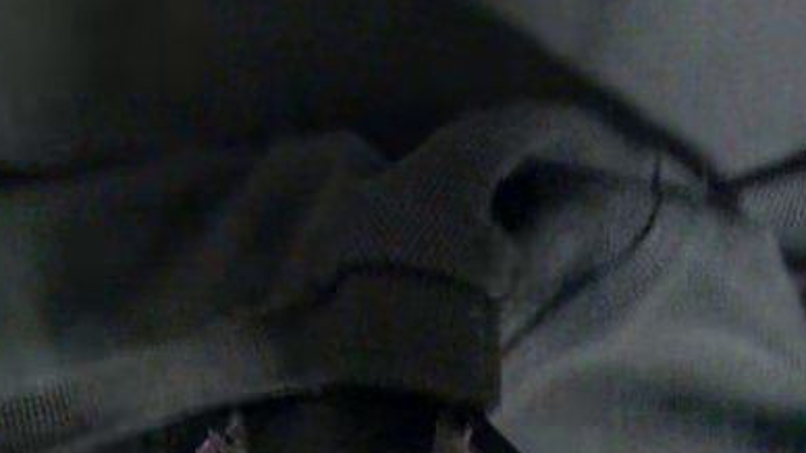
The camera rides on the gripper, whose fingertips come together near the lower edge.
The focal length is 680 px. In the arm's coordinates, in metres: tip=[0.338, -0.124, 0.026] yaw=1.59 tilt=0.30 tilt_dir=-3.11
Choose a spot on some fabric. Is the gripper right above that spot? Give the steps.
Fabric: pixel (397, 316)
Where the gripper would land: (335, 396)
Gap right in the picture ≈ 0.009 m
Gap up in the picture ≈ 0.015 m
Picture right, in the arm's axes = (cos(yaw), sin(yaw)) = (cos(1.59), sin(1.59)) = (-0.019, 1.000)
Picture up, in the arm's axes = (-sin(yaw), cos(yaw)) = (-1.000, -0.019)
Move = gap right · picture right + gap up · picture up = 0.009 · (-0.019, 1.000) + 0.015 · (-1.000, -0.019) = (-0.015, 0.009) m
Goal = tip + move = (0.338, -0.124) + (-0.015, 0.009) = (0.323, -0.115) m
Length of the move = √((-0.015)² + 0.009²) = 0.017 m
Lined up (within 0.02 m)? 0.017 < 0.02, so yes
